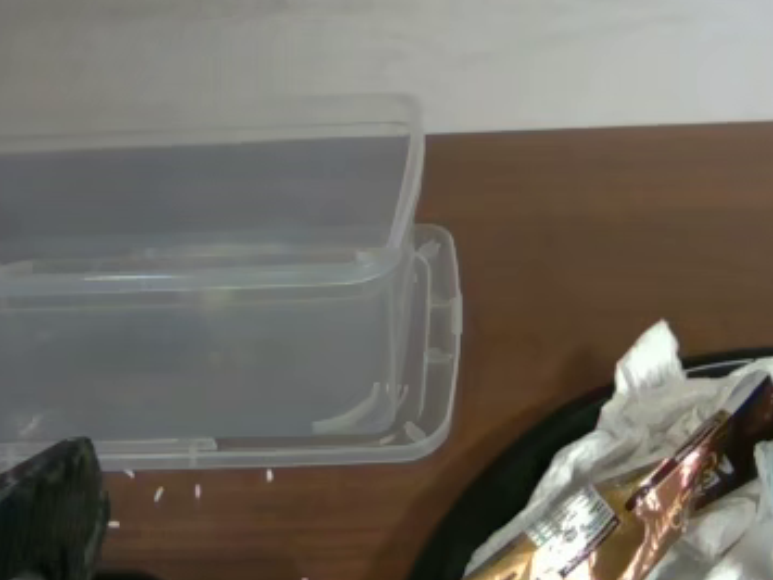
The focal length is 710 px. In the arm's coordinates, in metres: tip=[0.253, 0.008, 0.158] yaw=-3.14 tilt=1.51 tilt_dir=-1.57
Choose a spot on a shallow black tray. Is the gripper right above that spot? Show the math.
Shallow black tray: at (496, 496)
Where the gripper would land: below the picture
Gap right in the picture ≈ 0.010 m
Gap up in the picture ≈ 0.121 m
Picture right, in the arm's axes = (cos(yaw), sin(yaw)) = (cos(-3.14), sin(-3.14)) = (-1.000, -0.002)
Picture up, in the arm's axes = (-sin(yaw), cos(yaw)) = (0.002, -1.000)
Move = gap right × picture right + gap up × picture up = 0.010 × (-1.000, -0.002) + 0.121 × (0.002, -1.000) = (-0.010, -0.121) m
Goal = tip + move = (0.253, 0.008) + (-0.010, -0.121) = (0.243, -0.113) m
Length of the move = √((-0.010)² + (-0.121)²) = 0.121 m
Lined up (within 0.02 m)? 0.121 ≥ 0.02, so no
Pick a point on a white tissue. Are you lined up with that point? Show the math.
White tissue: at (717, 576)
Where the gripper would land: below the picture
Gap right in the picture ≈ 0.084 m
Gap up in the picture ≈ 0.082 m
Picture right, in the arm's axes = (cos(yaw), sin(yaw)) = (cos(-3.14), sin(-3.14)) = (-1.000, -0.002)
Picture up, in the arm's axes = (-sin(yaw), cos(yaw)) = (0.002, -1.000)
Move = gap right × picture right + gap up × picture up = 0.084 × (-1.000, -0.002) + 0.082 × (0.002, -1.000) = (-0.084, -0.082) m
Goal = tip + move = (0.253, 0.008) + (-0.084, -0.082) = (0.169, -0.074) m
Length of the move = √((-0.084)² + (-0.082)²) = 0.117 m
Lined up (within 0.02 m)? 0.117 ≥ 0.02, so no
